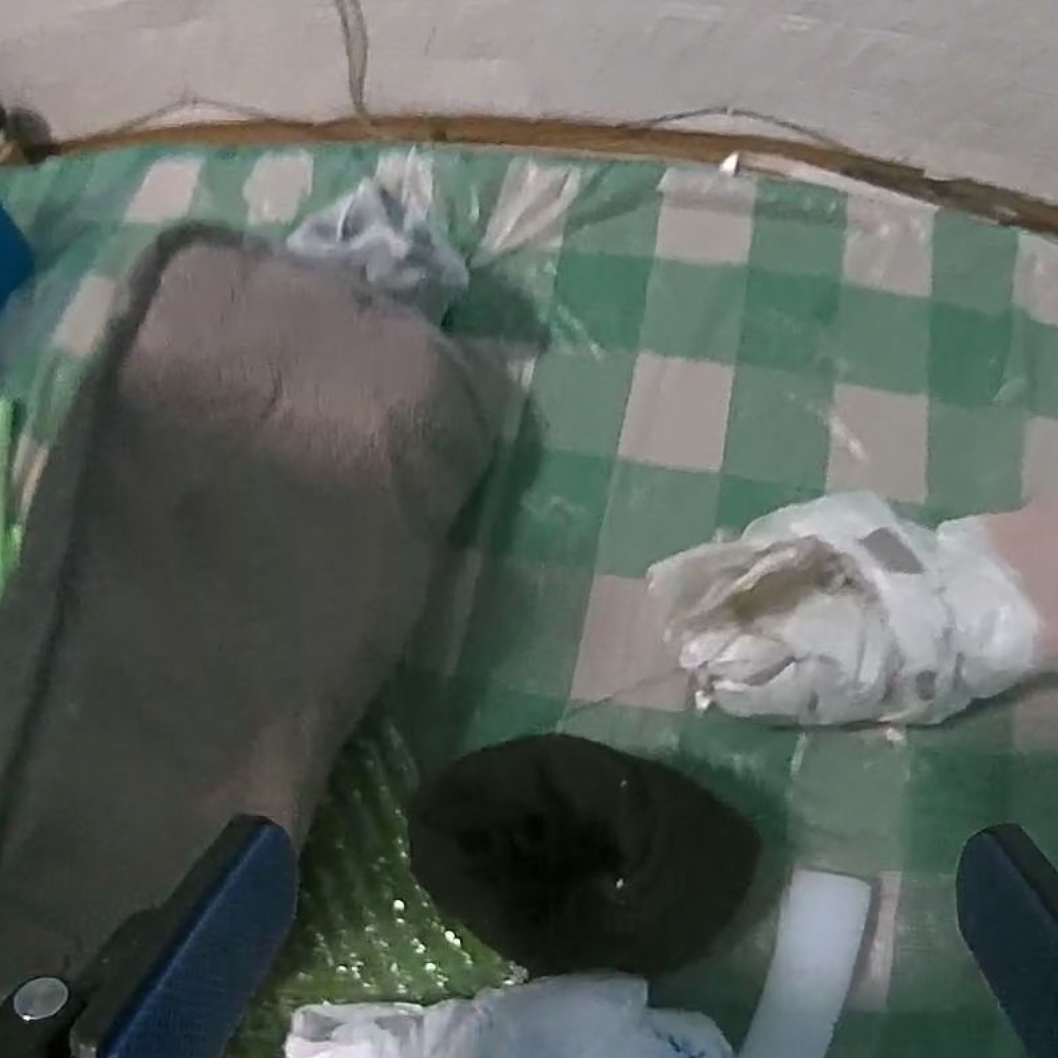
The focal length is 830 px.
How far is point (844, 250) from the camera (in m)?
0.24
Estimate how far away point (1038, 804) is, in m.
0.19
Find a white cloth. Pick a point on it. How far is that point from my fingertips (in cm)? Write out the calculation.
Where the fingertips would meet: pixel (627, 829), depth: about 12.9 cm
White cloth: pixel (837, 613), depth: about 16.7 cm
Forward = object depth - fingertip depth = 16.7 - 12.9 = 3.8 cm
Right of the fingertips: about 4.4 cm
Down from the fingertips: about -3.4 cm
Distance = sqrt(forward^2 + right^2 + down^2) = sqrt(3.8^2 + 4.4^2 + (-3.4)^2) = 6.7 cm
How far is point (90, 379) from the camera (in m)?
0.16
